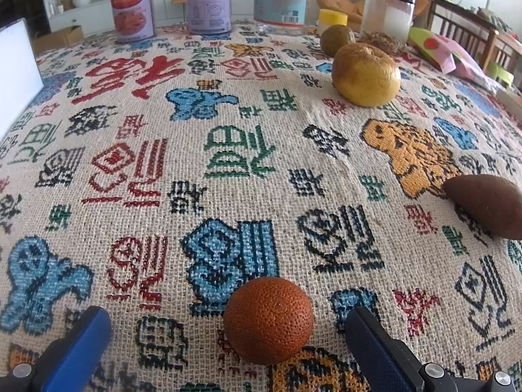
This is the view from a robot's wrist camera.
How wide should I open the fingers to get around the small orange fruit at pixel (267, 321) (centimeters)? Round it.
3 cm
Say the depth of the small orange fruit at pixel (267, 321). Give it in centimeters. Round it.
9 cm
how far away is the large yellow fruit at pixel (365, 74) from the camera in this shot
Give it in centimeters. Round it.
19 cm
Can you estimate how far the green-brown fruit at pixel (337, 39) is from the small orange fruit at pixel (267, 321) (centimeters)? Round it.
34 cm
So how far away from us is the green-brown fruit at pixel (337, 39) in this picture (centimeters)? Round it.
27 cm
